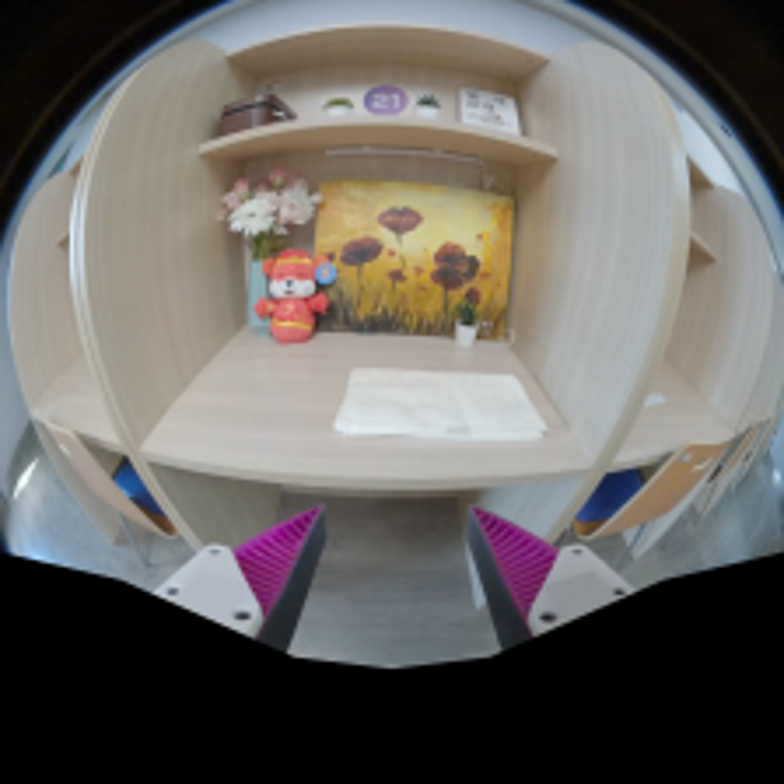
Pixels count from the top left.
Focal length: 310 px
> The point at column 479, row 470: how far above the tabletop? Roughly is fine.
Approx. 0 cm.
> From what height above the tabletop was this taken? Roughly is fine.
Approx. 31 cm.
